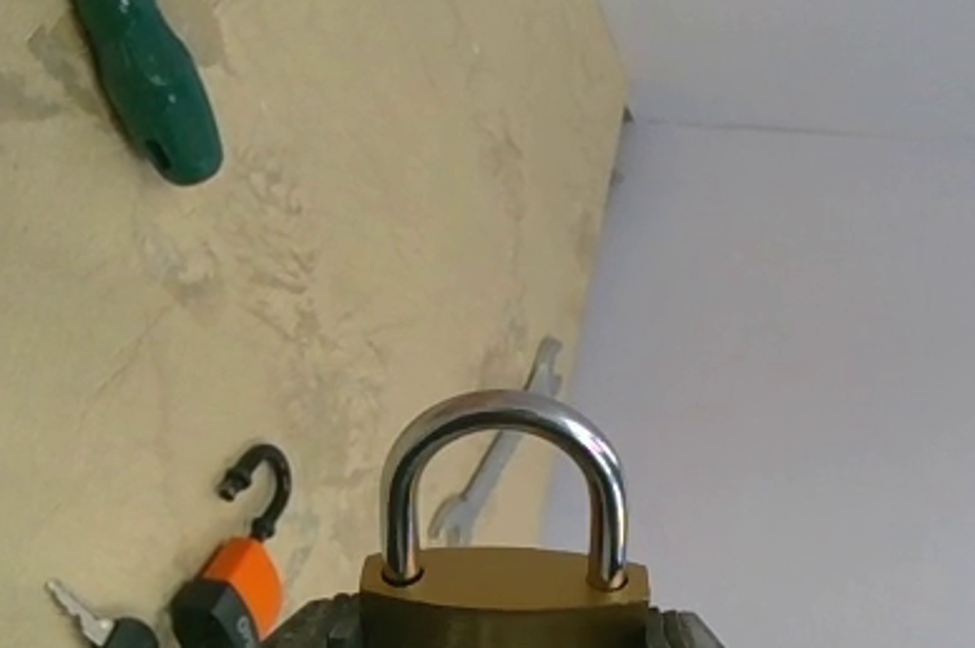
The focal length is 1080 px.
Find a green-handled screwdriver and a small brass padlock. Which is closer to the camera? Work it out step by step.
Green-handled screwdriver: pixel (144, 64), depth ≈ 32.2 cm
Small brass padlock: pixel (498, 624), depth ≈ 13.0 cm
Comparison: 13.0 < 32.2
Answer: small brass padlock
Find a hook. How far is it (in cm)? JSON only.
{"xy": [262, 453], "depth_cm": 44.2}
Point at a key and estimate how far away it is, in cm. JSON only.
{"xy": [121, 636], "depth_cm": 36.8}
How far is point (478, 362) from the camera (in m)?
0.659
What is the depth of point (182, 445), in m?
0.396
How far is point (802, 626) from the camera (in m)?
0.807
